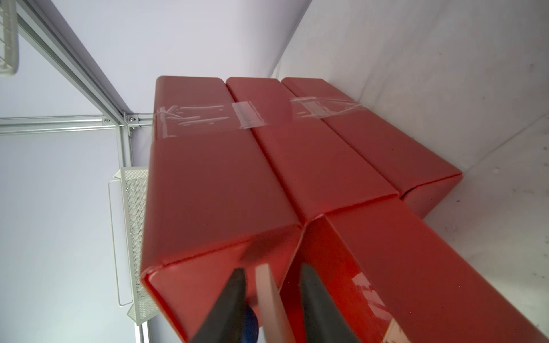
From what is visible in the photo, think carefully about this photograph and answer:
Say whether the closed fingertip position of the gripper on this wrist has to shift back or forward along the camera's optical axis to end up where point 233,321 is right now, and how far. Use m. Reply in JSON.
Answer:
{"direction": "back", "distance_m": 0.023}

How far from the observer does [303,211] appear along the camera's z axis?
0.331 ft

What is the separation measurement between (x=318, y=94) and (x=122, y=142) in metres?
0.61

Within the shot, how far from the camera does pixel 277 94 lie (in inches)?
8.10

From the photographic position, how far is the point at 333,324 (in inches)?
2.38

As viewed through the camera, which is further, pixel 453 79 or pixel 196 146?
pixel 453 79

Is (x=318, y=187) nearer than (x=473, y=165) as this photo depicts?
Yes

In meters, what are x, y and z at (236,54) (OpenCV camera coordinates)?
(-0.077, -0.233, 0.424)

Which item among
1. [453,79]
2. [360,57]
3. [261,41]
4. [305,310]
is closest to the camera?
[305,310]

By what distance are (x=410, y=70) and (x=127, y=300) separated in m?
0.77

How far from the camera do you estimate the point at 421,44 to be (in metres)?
0.17

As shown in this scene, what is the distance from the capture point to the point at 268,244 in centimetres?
9.5

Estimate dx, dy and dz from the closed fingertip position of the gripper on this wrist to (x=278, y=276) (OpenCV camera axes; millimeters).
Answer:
(5, 17, 33)

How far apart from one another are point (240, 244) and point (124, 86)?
0.55 m

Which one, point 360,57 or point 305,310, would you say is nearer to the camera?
point 305,310

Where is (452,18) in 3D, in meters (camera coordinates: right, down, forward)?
(0.144, -0.110, 0.151)

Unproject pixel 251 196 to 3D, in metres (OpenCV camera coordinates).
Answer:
(-0.010, 0.014, 0.102)

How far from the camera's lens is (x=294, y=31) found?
0.37 meters

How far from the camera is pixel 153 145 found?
12.1 centimetres

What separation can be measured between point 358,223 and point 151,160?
0.12 metres

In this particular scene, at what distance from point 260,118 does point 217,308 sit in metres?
0.12

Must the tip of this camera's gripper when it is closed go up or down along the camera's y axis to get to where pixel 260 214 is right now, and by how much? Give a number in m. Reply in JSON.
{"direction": "up", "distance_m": 0.029}

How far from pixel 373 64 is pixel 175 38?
0.35 meters

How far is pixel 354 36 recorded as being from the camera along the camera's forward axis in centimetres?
23.8

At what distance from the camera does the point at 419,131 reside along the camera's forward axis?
0.18 metres

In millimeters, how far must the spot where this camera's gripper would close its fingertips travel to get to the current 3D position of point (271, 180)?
47

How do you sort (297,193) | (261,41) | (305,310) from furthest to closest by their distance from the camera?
(261,41) > (297,193) > (305,310)
